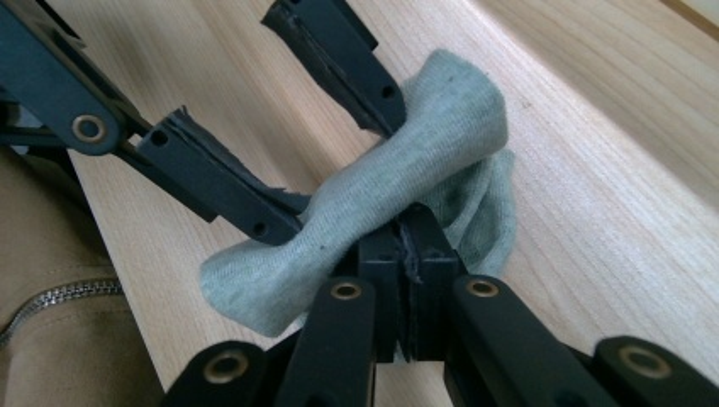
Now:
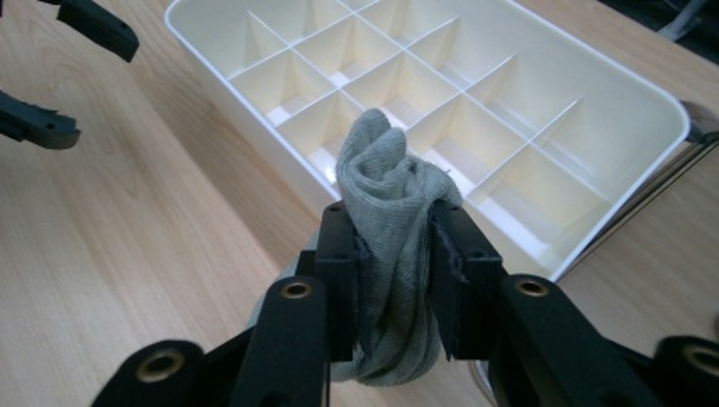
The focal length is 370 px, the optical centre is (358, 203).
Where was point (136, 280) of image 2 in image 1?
[283, 72]
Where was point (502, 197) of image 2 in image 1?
out of view
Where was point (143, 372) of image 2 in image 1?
on the gripper
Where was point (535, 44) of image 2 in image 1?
out of view
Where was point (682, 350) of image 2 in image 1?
on the gripper
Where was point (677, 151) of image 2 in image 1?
out of view
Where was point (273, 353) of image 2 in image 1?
on the gripper
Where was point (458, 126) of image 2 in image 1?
out of view
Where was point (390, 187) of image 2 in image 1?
moved
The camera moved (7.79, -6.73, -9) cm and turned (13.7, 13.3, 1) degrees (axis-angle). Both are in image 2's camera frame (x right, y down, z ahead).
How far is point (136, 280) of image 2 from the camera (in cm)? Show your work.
Same point in image 1: (283, 72)
Lens distortion: small
Without the rotation = (283, 72) rotated by (-13.7, -13.3, -1) degrees = (192, 162)
Parallax in y = 162 - 280 = -118 px
Pixels from centre = 162 - 203 = -41 px
Depth = (focal length × move down - pixels from centre × move ahead) / parallax = (370 × (-6.73) - (-41) × (-9)) / (-118) = (-2490.1 - 369) / (-118) = -2859.1 / (-118) = 24.2 cm
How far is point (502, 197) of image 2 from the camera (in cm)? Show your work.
Same point in image 1: out of view, so can't triangulate
Estimated depth ≈ 26.8 cm
